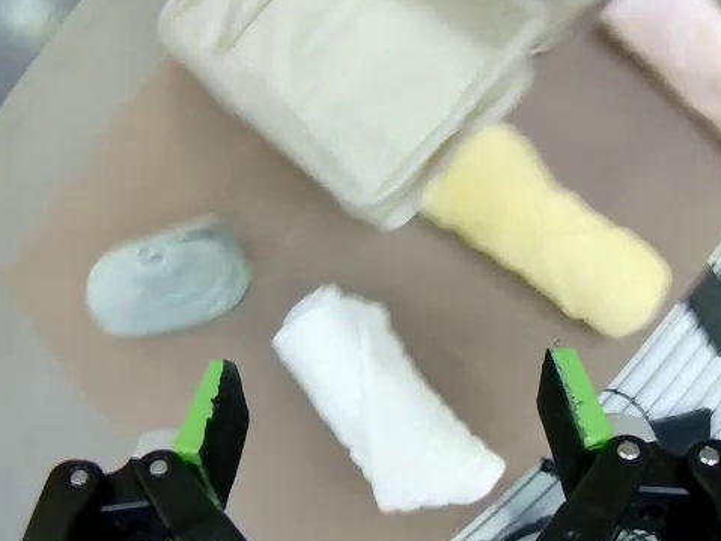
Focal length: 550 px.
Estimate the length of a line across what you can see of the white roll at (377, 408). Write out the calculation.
True span ≈ 9.3 cm
Opposite edges: (338, 440), (420, 376)
Apparent span = sqrt((420 - 338)^2 + (440 - 376)^2) = 104 px
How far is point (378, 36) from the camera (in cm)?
54.1
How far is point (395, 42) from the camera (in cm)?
53.9
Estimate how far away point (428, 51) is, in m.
0.535
